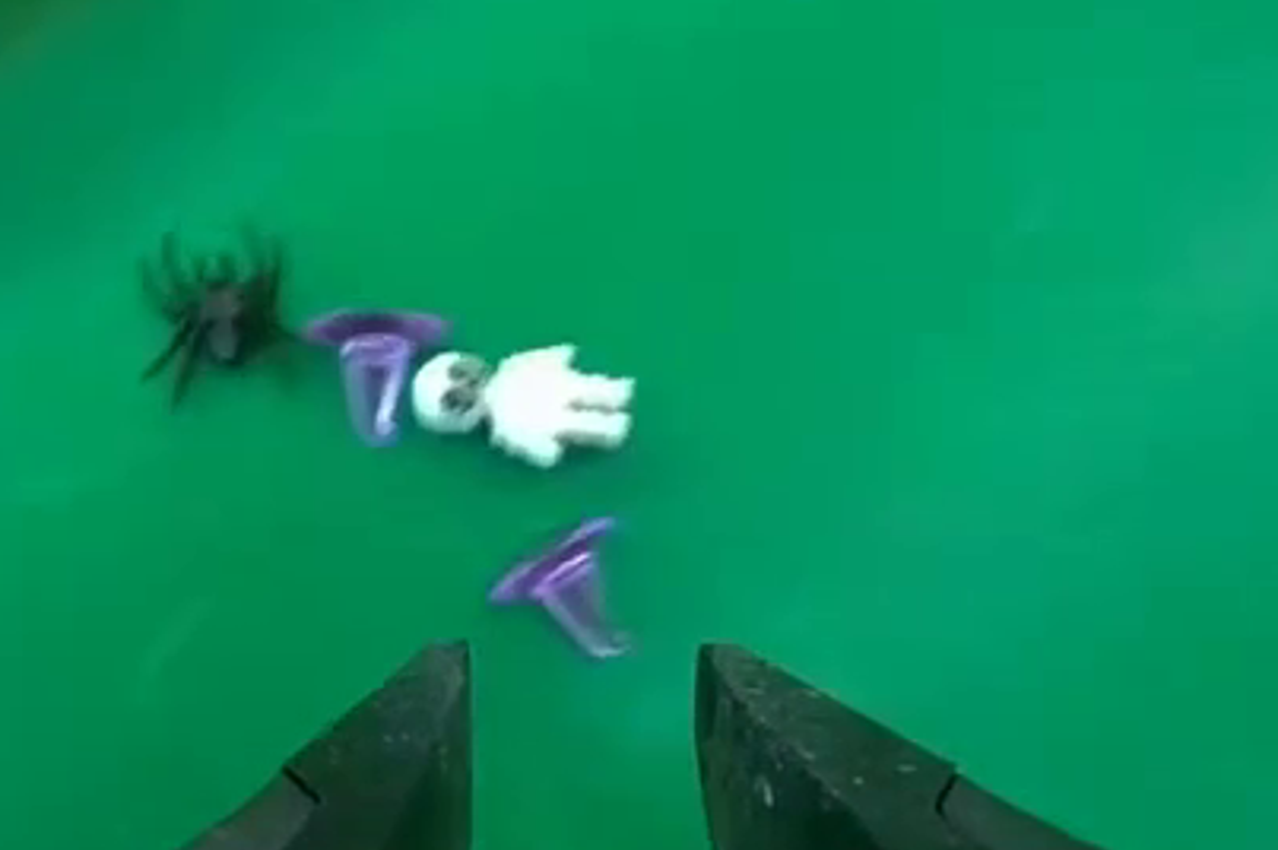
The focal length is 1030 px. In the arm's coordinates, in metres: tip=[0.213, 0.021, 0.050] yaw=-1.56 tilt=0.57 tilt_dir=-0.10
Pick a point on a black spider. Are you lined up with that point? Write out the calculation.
Black spider: at (217, 306)
Where the gripper would land: (530, 705)
Gap right in the image: about -0.054 m
Gap up in the image: about 0.069 m
Image right, in the arm's axes = (cos(yaw), sin(yaw)) = (cos(-1.56), sin(-1.56)) = (0.011, -1.000)
Image up, in the arm's axes = (-sin(yaw), cos(yaw)) = (1.000, 0.011)
Move = gap right * image right + gap up * image up = -0.054 * (0.011, -1.000) + 0.069 * (1.000, 0.011) = (0.068, 0.055) m
Target = tip + move = (0.213, 0.021) + (0.068, 0.055) = (0.281, 0.076) m
Length of the move = sqrt(0.068^2 + 0.055^2) = 0.087 m
Lined up (within 0.02 m)? 0.087 >= 0.02, so no
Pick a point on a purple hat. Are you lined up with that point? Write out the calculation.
Purple hat: at (566, 581)
Where the gripper would land: (530, 705)
Gap right in the image: about 0.006 m
Gap up in the image: about 0.021 m
Image right, in the arm's axes = (cos(yaw), sin(yaw)) = (cos(-1.56), sin(-1.56)) = (0.011, -1.000)
Image up, in the arm's axes = (-sin(yaw), cos(yaw)) = (1.000, 0.011)
Move = gap right * image right + gap up * image up = 0.006 * (0.011, -1.000) + 0.021 * (1.000, 0.011) = (0.021, -0.006) m
Target = tip + move = (0.213, 0.021) + (0.021, -0.006) = (0.234, 0.015) m
Length of the move = sqrt(0.021^2 + (-0.006)^2) = 0.022 m
Lined up (within 0.02 m)? 0.022 >= 0.02, so no
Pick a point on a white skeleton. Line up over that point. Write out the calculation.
White skeleton: at (524, 404)
Where the gripper would land: (530, 705)
Gap right in the image: about -0.001 m
Gap up in the image: about 0.049 m
Image right, in the arm's axes = (cos(yaw), sin(yaw)) = (cos(-1.56), sin(-1.56)) = (0.011, -1.000)
Image up, in the arm's axes = (-sin(yaw), cos(yaw)) = (1.000, 0.011)
Move = gap right * image right + gap up * image up = -0.001 * (0.011, -1.000) + 0.049 * (1.000, 0.011) = (0.049, 0.002) m
Target = tip + move = (0.213, 0.021) + (0.049, 0.002) = (0.262, 0.023) m
Length of the move = sqrt(0.049^2 + 0.002^2) = 0.049 m
Lined up to begin with (within 0.02 m)? 0.049 >= 0.02, so no
